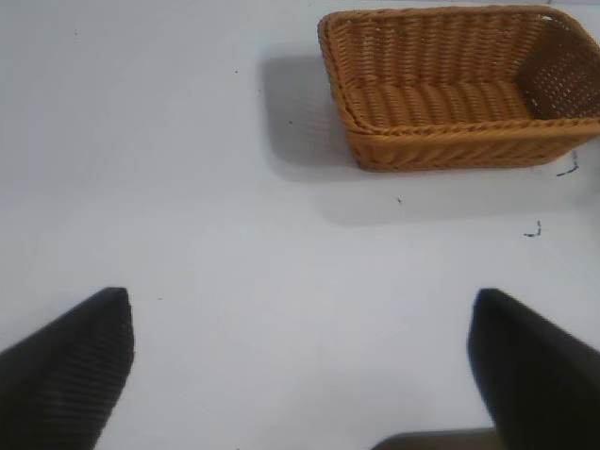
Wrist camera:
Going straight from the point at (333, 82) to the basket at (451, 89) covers 0.169 meters.
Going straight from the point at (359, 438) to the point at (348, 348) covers 0.057 meters.
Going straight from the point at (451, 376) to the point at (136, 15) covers 0.487 meters.
